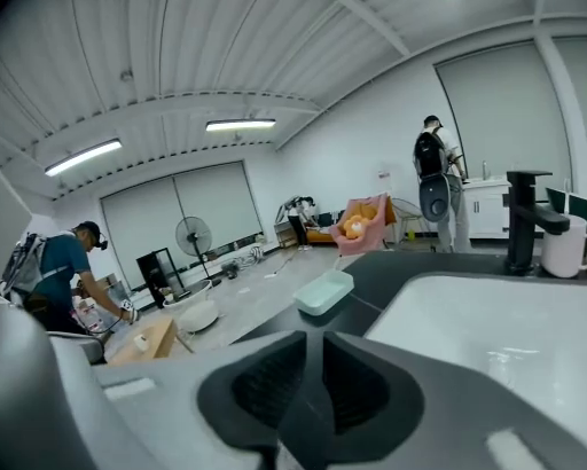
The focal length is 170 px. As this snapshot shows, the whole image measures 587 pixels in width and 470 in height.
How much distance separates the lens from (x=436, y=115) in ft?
5.47

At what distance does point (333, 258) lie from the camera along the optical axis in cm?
273.7

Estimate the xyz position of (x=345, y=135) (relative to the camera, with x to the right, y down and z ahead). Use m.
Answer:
(0.945, -1.905, 2.958)

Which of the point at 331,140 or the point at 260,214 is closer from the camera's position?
the point at 331,140

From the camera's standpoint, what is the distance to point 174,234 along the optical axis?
139.88 inches

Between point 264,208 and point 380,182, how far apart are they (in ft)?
9.83

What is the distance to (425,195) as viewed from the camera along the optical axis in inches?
53.80

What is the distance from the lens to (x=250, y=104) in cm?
235.4

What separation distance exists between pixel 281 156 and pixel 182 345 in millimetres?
4698

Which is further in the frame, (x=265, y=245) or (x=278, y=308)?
(x=265, y=245)

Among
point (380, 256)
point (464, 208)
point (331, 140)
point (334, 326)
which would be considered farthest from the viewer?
point (331, 140)

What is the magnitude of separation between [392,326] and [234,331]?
1.76 metres

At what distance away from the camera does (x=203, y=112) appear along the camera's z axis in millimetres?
2378

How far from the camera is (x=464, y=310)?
18.4cm

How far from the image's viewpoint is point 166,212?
11.379 ft

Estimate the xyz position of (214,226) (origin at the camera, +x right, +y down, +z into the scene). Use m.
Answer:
(-1.898, -0.219, 4.063)

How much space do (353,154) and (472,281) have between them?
326.0 centimetres

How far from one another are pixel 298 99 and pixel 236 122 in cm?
128.1

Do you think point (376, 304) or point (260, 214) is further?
point (260, 214)

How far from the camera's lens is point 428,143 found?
1241mm

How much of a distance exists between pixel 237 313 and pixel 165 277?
2.06 metres

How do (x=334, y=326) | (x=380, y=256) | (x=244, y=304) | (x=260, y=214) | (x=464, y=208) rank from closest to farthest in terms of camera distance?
(x=334, y=326) < (x=380, y=256) < (x=464, y=208) < (x=244, y=304) < (x=260, y=214)

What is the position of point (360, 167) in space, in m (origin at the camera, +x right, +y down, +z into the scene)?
(1.204, -1.252, 2.922)
